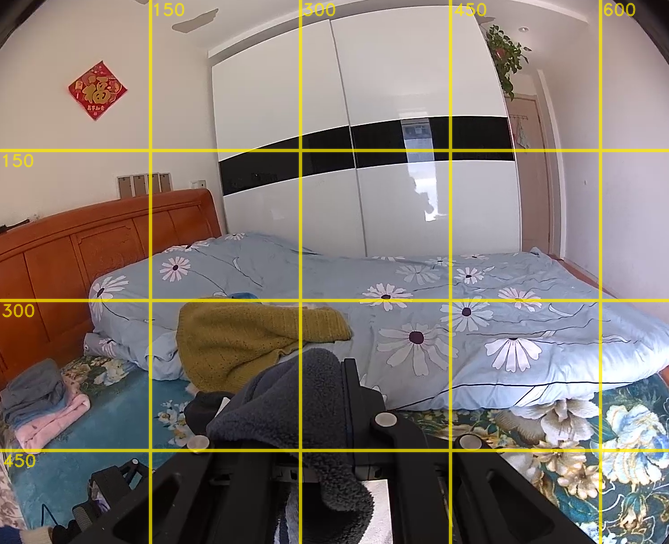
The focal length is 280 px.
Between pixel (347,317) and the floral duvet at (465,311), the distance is 354 mm.
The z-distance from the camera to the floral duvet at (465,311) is 735 mm.
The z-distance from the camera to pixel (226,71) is 1737 mm.
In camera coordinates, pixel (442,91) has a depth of 1402 mm.
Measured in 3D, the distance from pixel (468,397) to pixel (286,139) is 1882 mm.
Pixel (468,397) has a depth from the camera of 402 mm.
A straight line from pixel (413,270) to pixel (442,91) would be 1238 mm long.
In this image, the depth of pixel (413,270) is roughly 1182 mm.
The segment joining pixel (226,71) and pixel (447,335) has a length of 2469 mm.
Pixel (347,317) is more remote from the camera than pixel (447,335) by 253 mm.
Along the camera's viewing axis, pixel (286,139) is 1779 mm out.
